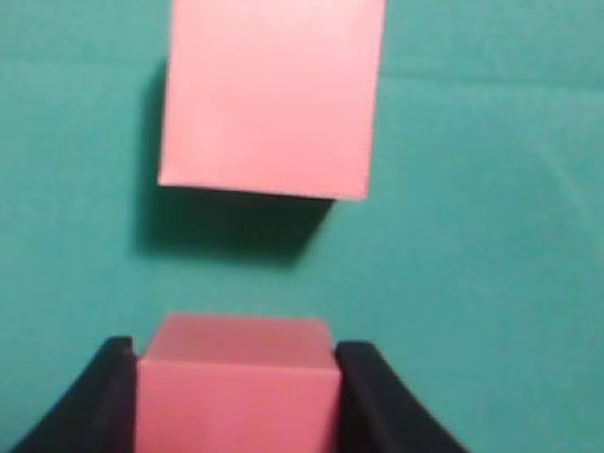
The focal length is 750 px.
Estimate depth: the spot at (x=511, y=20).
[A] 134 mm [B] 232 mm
A
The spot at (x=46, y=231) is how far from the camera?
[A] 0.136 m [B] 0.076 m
A
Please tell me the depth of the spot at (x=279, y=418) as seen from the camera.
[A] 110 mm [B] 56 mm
A
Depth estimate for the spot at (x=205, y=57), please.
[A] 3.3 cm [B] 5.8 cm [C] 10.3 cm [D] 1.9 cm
C
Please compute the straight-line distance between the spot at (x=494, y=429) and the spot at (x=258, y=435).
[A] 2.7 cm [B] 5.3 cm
B
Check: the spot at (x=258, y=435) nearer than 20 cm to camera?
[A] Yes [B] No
A
